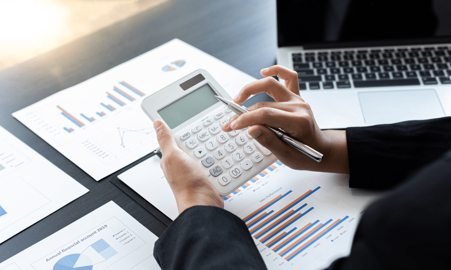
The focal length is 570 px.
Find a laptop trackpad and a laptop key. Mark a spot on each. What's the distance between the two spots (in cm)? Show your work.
Laptop trackpad: pixel (399, 106), depth ≈ 75.6 cm
Laptop key: pixel (386, 83), depth ≈ 78.9 cm
Offset across the image ≈ 3.5 cm
Depth offset = 78.9 − 75.6 = 3.3 cm
Distance = √(offset across the image² + depth offset²) = √(3.5² + 3.3²) = 4.8 cm
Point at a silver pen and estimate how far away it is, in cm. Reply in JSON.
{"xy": [277, 132], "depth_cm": 62.2}
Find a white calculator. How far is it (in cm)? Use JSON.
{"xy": [207, 131], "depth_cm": 66.6}
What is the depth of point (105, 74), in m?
0.869
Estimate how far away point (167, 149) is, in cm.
62.7
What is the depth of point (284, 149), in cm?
63.2
